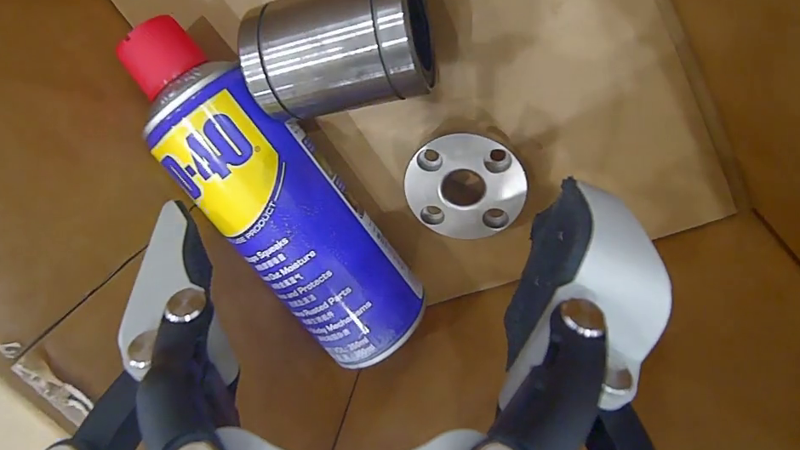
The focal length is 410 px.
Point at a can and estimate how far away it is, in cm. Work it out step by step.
Position in the image: (260, 180)
Edge pixels: (131, 34), (403, 341)
Size in pixels = sqrt((403 - 131)**2 + (341 - 34)**2) = 410 px
Physical size ~ 19.0 cm
Distance = focal length * physical size / size in pixels = 410 * 19.0 / 410 = 19.0 cm
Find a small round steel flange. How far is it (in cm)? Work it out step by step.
Position in the image: (465, 183)
Edge pixels: (404, 185), (527, 185)
Size in pixels = 527 - 404 = 123 px
Physical size ~ 5.5 cm
Distance = focal length * physical size / size in pixels = 410 * 5.5 / 123 = 18.3 cm
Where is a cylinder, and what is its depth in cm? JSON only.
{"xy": [347, 42], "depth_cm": 14.4}
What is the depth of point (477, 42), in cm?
17.4
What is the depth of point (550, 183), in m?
0.194
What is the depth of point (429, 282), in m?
0.248
